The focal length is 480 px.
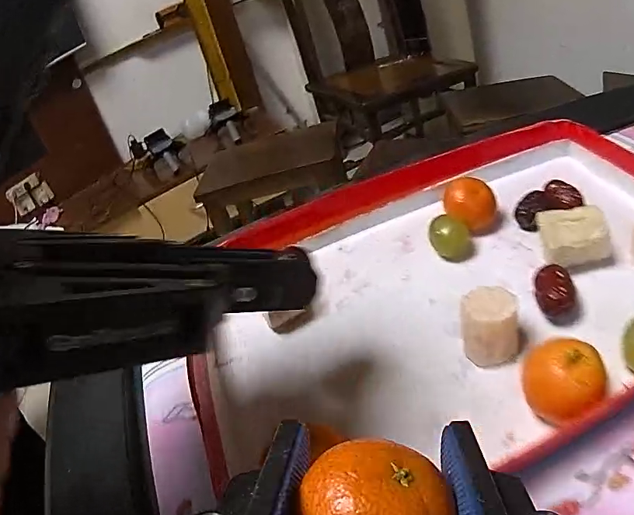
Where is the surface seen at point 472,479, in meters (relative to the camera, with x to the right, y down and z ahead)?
(0.031, 0.045, 0.086)

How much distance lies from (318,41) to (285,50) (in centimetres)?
32.2

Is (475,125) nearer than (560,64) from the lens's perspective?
Yes

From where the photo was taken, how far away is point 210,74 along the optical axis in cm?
186.8

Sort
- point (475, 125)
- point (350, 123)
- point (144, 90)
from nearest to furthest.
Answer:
point (475, 125), point (350, 123), point (144, 90)

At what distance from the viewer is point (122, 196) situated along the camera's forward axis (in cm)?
170.7

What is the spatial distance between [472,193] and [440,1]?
1779mm

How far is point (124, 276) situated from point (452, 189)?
0.217 m

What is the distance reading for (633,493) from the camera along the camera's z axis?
0.456ft

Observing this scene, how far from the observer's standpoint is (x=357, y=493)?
0.294 feet

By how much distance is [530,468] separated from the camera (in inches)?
6.50

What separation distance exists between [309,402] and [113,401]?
125 mm

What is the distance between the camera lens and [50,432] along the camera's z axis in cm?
25.3

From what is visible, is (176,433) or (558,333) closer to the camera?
(558,333)

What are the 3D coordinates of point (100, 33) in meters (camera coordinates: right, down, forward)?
(-0.898, -0.929, 1.661)

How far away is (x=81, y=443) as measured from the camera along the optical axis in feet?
0.783

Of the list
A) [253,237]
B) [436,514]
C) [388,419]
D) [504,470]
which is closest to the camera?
[436,514]

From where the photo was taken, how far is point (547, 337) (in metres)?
0.209

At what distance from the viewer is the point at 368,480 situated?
0.092 m

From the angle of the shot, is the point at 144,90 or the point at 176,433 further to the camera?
the point at 144,90

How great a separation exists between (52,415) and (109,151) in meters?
1.885

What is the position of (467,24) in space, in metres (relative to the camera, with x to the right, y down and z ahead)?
(0.598, -1.000, 1.777)

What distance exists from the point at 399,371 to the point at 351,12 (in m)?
1.603
